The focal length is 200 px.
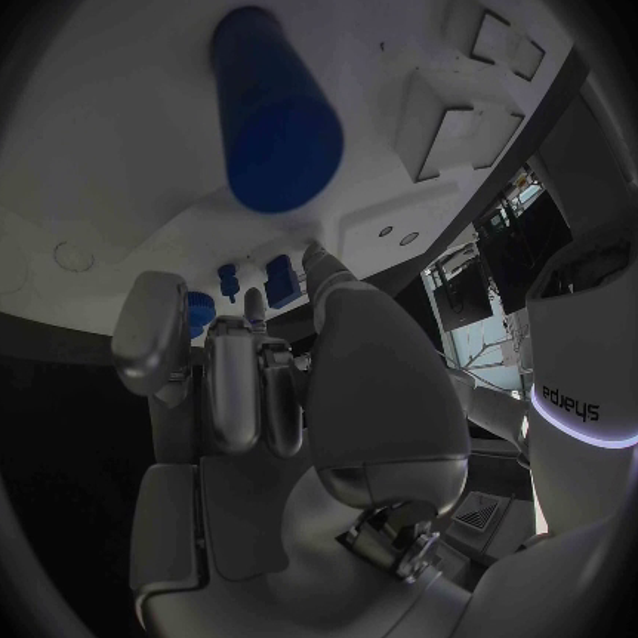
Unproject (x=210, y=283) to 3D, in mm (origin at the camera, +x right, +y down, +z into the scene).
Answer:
(-84, -22, 140)

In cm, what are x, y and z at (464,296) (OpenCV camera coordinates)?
(111.4, -13.1, 129.9)

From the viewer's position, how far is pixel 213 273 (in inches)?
5.11

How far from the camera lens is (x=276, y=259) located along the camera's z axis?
0.136 m

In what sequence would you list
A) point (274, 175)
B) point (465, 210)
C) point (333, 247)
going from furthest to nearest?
point (465, 210), point (333, 247), point (274, 175)

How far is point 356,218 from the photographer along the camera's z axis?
0.448ft

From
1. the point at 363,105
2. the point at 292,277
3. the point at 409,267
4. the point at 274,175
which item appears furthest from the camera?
the point at 409,267

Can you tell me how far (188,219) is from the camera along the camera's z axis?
0.262 ft

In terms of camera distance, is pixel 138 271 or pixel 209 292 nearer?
pixel 138 271

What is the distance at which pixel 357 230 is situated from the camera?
0.144 m

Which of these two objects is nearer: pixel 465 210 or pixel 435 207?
pixel 435 207

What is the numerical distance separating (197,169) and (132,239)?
39mm

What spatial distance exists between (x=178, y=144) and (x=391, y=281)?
1.410ft

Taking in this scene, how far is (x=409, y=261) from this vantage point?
319 mm

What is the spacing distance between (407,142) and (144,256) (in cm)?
14.8

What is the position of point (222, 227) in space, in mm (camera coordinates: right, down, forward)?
(-53, -41, 97)

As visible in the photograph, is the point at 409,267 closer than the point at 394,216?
No

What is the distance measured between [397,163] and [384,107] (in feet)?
0.131

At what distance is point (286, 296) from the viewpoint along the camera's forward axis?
0.130 m

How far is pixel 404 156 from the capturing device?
0.086 meters

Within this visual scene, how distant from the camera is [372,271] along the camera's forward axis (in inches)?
10.85
